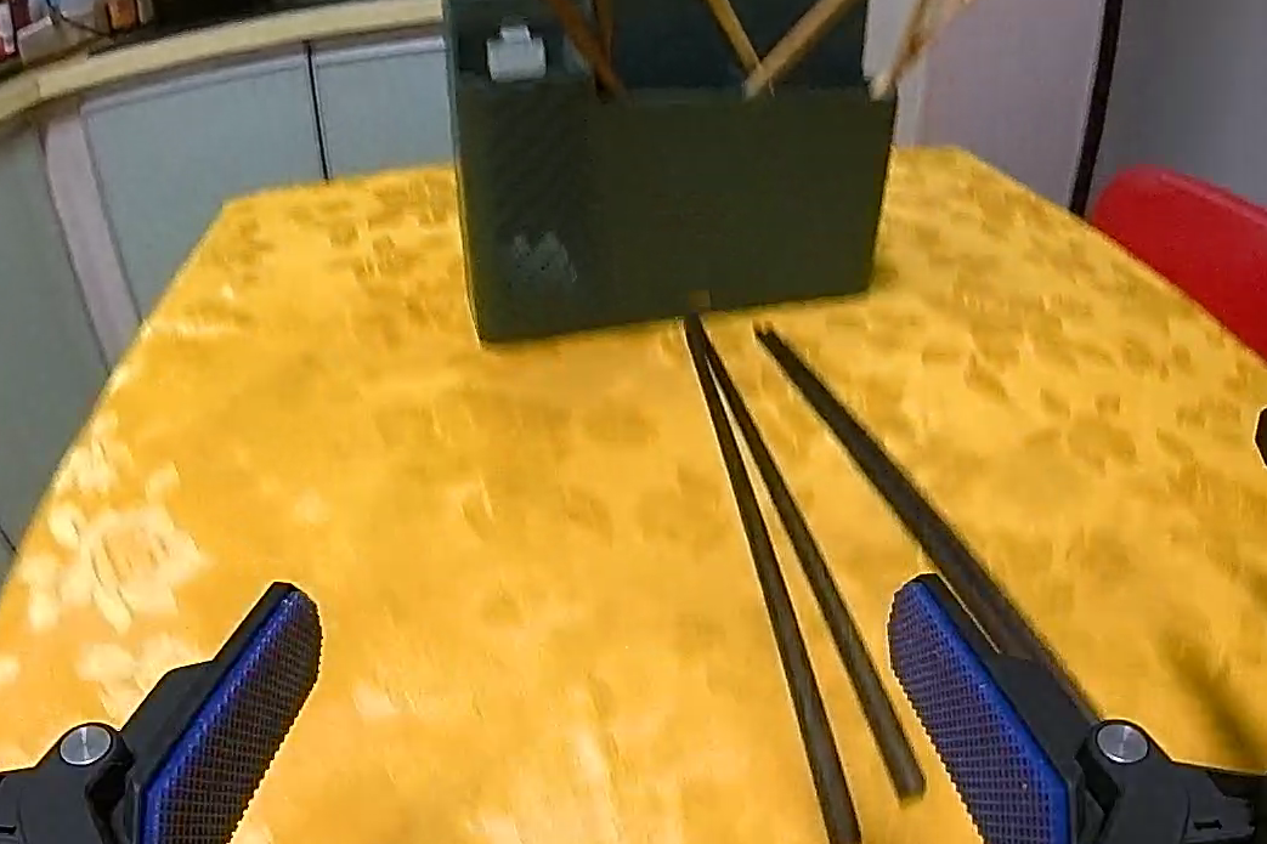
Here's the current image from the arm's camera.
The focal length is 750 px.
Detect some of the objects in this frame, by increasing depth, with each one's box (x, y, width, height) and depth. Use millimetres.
black chopstick: [686, 318, 241, 483], 164 mm
black chopstick: [756, 327, 342, 394], 205 mm

